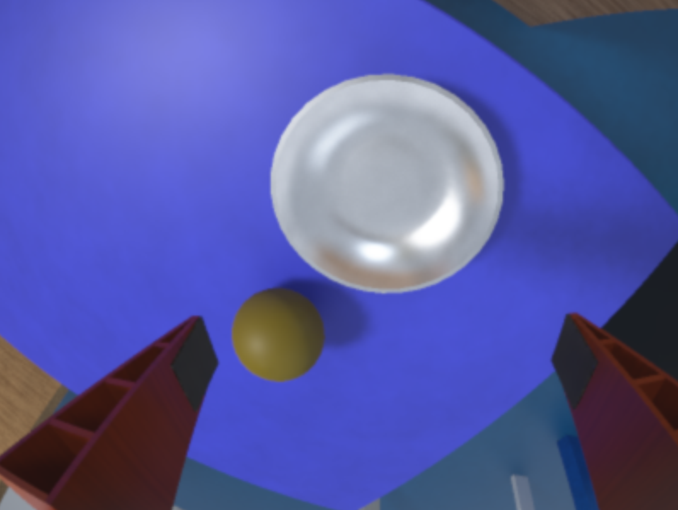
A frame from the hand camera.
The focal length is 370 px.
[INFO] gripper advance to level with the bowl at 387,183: 5.7 inches.
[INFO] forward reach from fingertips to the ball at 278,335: 3.8 inches.
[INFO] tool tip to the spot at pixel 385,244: 5.9 inches.
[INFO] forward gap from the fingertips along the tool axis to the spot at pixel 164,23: 5.9 inches.
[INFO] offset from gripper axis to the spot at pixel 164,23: 5.5 inches to the left, then 4.5 inches up.
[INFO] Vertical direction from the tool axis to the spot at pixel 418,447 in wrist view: Down.
